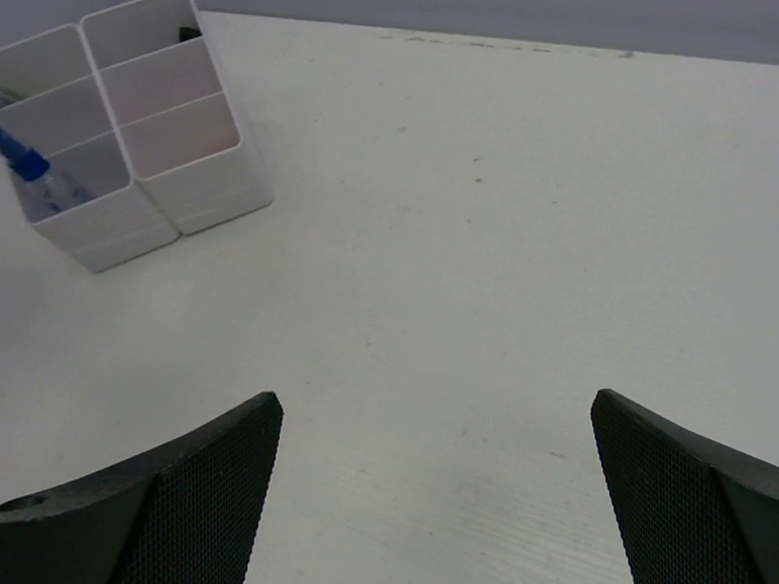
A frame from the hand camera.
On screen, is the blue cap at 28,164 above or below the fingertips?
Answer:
above
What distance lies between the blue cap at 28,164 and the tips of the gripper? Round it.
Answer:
44cm
